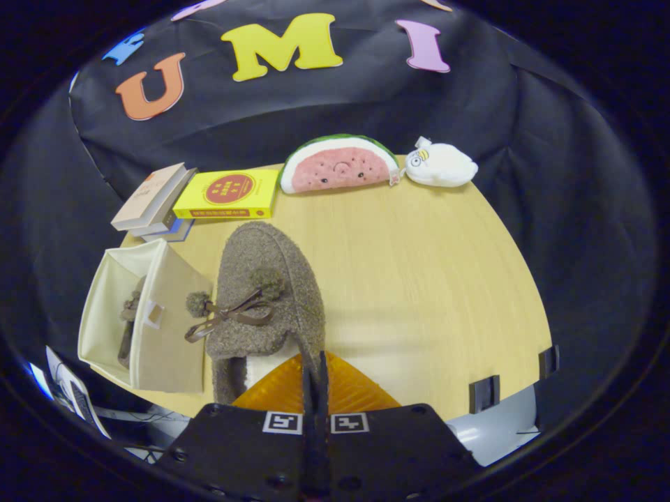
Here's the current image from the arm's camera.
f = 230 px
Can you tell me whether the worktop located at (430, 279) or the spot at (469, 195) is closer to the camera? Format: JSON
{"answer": "worktop located at (430, 279)"}
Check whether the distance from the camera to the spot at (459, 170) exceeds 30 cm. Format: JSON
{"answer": true}
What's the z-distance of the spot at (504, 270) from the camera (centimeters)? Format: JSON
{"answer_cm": 39.7}
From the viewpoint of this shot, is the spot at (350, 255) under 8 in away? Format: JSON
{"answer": false}
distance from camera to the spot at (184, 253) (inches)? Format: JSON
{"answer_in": 17.8}
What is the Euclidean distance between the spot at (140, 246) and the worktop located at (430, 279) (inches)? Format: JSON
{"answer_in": 20.5}
